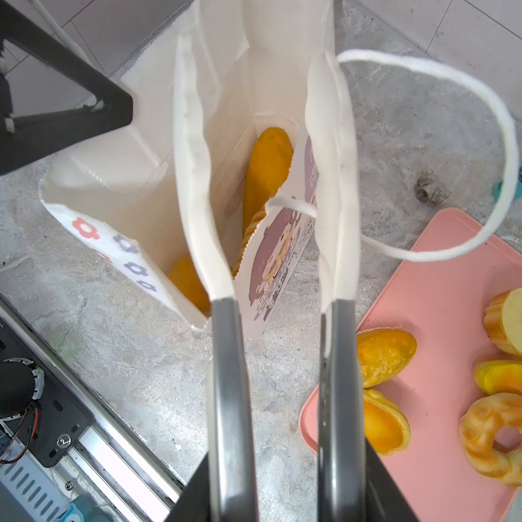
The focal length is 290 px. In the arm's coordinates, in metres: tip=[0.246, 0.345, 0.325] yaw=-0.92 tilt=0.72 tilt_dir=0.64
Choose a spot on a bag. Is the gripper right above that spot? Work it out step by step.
Bag: at (108, 189)
Where the gripper would land: (284, 383)
Gap right in the picture ≈ -0.115 m
Gap up in the picture ≈ 0.129 m
Picture right, in the arm's axes = (cos(yaw), sin(yaw)) = (cos(-0.92), sin(-0.92)) = (0.606, -0.796)
Picture up, in the arm's axes = (-sin(yaw), cos(yaw)) = (0.796, 0.606)
Move = gap right × picture right + gap up × picture up = -0.115 × (0.606, -0.796) + 0.129 × (0.796, 0.606) = (0.033, 0.170) m
Target = tip + move = (0.246, 0.345) + (0.033, 0.170) = (0.279, 0.515) m
Length of the move = √(0.033² + 0.170²) = 0.173 m
Lined up (within 0.02 m)? 0.173 ≥ 0.02, so no
